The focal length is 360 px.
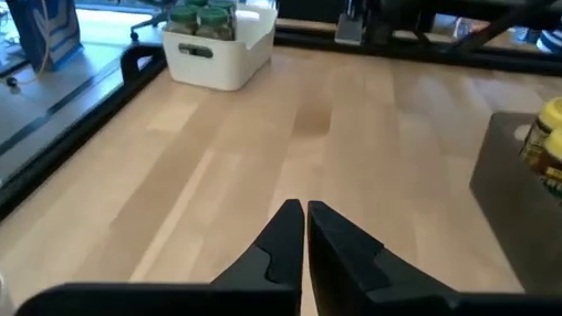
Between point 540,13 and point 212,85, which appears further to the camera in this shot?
point 540,13

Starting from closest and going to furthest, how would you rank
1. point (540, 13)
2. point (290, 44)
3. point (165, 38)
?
point (165, 38) → point (290, 44) → point (540, 13)

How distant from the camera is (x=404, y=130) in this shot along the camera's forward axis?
49.3 centimetres

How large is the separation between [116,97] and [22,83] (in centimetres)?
247.1

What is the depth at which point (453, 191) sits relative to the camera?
1.318 feet

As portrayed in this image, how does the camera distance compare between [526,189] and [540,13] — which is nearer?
[526,189]

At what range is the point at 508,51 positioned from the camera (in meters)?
0.718

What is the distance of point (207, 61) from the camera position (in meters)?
0.527

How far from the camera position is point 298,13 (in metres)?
1.149

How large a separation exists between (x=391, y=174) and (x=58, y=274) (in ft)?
1.141

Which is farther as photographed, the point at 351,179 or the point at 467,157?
the point at 467,157

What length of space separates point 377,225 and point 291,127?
0.613ft

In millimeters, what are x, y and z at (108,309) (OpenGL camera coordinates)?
(-17, -15, -34)

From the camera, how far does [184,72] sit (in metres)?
0.555

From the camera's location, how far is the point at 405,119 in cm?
51.8

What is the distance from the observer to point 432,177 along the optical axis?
419mm

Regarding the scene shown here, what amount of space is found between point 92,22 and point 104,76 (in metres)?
1.040

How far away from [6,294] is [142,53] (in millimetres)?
485

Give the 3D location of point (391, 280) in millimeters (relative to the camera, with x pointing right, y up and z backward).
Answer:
(19, -21, -62)

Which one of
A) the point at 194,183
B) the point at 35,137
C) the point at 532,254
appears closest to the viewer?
the point at 532,254

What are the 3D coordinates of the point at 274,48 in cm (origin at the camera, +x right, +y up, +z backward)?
(-1.3, 21.9, -71.1)

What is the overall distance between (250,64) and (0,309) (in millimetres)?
465

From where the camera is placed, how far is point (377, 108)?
0.540 m
